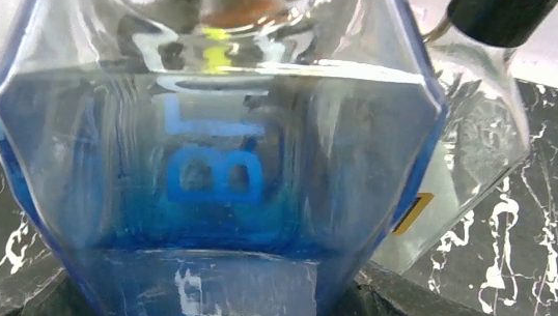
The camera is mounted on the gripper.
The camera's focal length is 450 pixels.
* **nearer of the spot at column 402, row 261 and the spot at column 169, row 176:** spot at column 169, row 176
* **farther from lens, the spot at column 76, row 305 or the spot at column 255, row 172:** spot at column 76, row 305
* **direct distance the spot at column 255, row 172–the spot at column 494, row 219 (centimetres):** 38
